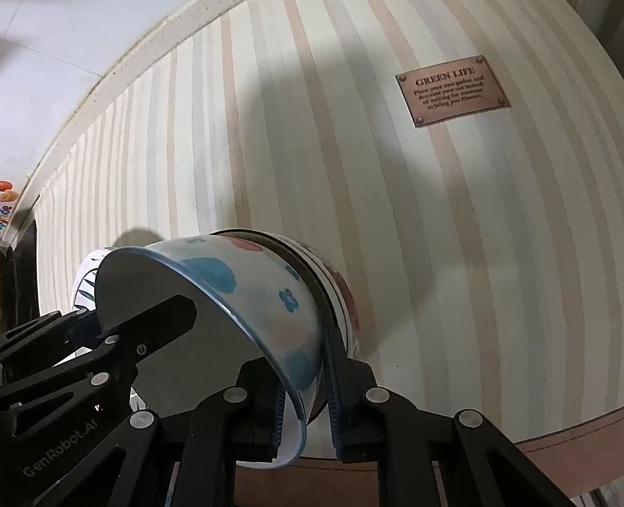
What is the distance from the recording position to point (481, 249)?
0.165 metres

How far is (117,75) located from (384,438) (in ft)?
1.573

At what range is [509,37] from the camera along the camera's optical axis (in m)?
0.150

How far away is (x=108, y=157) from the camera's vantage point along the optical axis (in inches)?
13.25

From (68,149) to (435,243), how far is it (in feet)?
1.993

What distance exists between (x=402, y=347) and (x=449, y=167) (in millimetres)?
118

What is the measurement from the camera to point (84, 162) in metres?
0.376

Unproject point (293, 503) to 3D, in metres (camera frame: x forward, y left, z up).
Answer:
(0.209, 0.015, -0.228)

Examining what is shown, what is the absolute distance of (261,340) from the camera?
8.3 centimetres

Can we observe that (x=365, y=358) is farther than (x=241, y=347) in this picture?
Yes

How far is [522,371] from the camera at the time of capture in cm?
14.9

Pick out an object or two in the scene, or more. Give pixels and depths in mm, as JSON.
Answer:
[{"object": "small copper-coloured plaque", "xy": [453, 91], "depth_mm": 172}]

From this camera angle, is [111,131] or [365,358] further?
[111,131]

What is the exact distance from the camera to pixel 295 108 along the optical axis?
219 millimetres

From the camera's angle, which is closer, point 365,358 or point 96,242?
point 365,358

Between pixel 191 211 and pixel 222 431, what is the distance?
23.2 centimetres

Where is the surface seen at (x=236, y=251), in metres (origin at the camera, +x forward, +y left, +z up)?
(0.103, 0.026, 0.001)

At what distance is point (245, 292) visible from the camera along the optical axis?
8.9 cm
